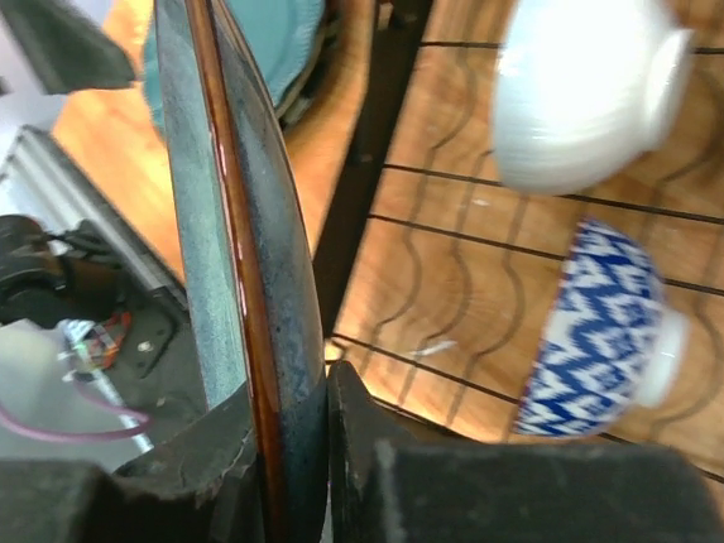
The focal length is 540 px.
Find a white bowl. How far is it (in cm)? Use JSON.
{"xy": [594, 62], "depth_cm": 23.2}
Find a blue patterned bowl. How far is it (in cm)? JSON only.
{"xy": [613, 344], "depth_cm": 22.4}
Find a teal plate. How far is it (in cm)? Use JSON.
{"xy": [289, 49], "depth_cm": 42.8}
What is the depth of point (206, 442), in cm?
8.4
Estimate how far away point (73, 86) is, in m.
0.25
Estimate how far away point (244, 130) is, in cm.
9.2
